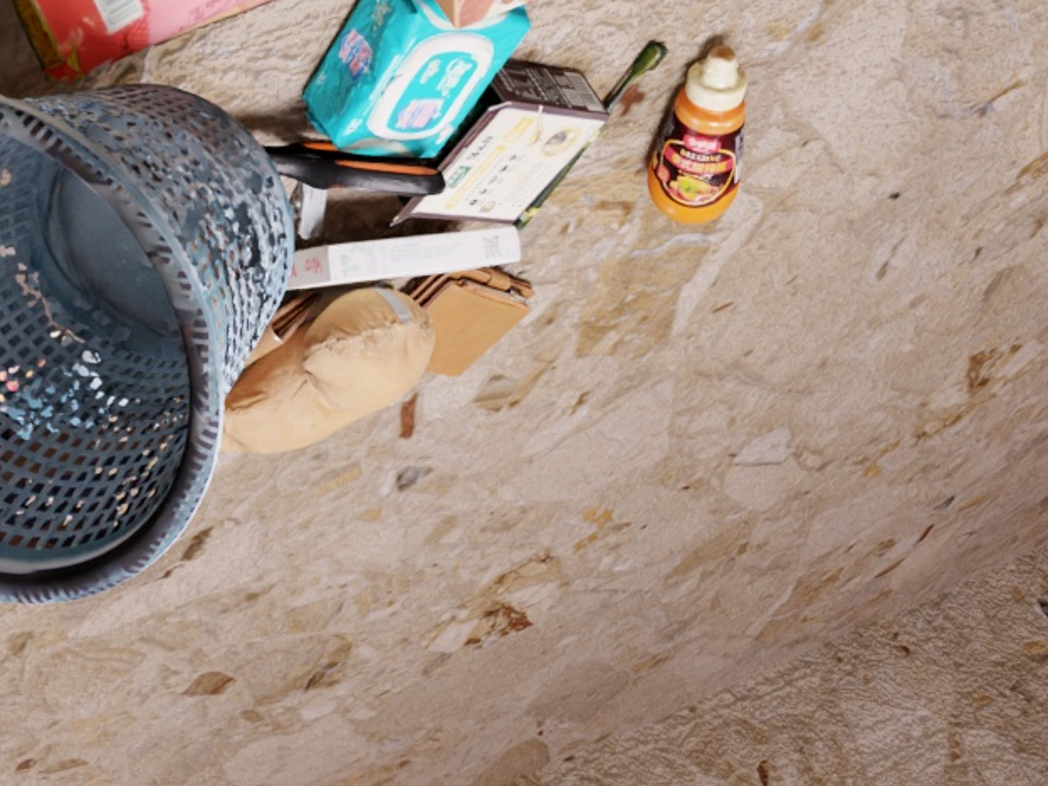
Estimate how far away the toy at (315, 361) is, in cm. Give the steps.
Edges: (222, 431), (434, 334)
Actual size: about 16.6 cm
Apparent size = sqrt((434 - 222)^2 + (431 - 334)^2) = 233 px
Focal length: about 1540 px
Depth = focal length * actual size / apparent size = 1540 * 16.6 / 233 = 109.7 cm
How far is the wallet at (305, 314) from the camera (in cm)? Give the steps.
Edges: (246, 362), (392, 283)
Actual size: about 12.4 cm
Apparent size = sqrt((392 - 246)^2 + (362 - 283)^2) = 166 px
Depth = focal length * actual size / apparent size = 1540 * 12.4 / 166 = 115.0 cm
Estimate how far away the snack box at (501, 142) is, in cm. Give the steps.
Edges: (395, 221), (608, 113)
Actual size: about 15.7 cm
Apparent size = sqrt((608 - 395)^2 + (221 - 113)^2) = 239 px
Depth = focal length * actual size / apparent size = 1540 * 15.7 / 239 = 101.2 cm
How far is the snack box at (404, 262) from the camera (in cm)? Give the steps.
Edges: (291, 270), (521, 244)
Actual size: about 16.0 cm
Apparent size = sqrt((521 - 291)^2 + (270 - 244)^2) = 231 px
Depth = focal length * actual size / apparent size = 1540 * 16.0 / 231 = 106.7 cm
